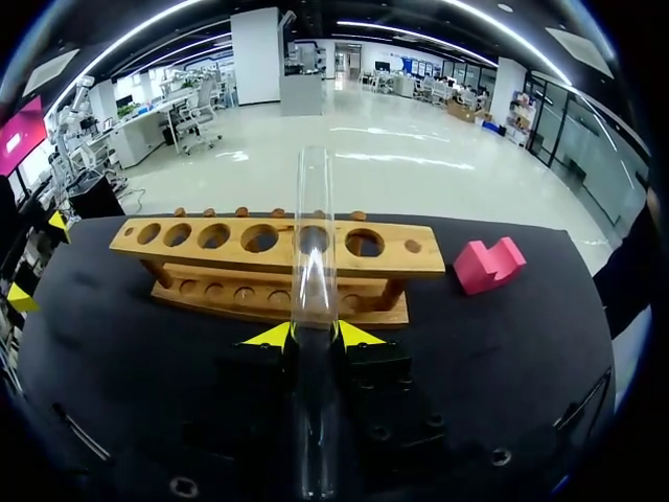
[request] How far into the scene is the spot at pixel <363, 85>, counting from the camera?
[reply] 4.782 m
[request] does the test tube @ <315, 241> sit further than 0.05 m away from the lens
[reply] yes
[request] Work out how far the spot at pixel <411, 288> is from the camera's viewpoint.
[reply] 0.194 m
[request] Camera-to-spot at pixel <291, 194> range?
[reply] 1.686 m
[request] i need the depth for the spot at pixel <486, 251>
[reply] 0.177 m
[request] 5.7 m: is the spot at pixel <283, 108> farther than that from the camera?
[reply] no
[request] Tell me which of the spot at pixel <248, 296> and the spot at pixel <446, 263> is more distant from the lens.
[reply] the spot at pixel <446, 263>
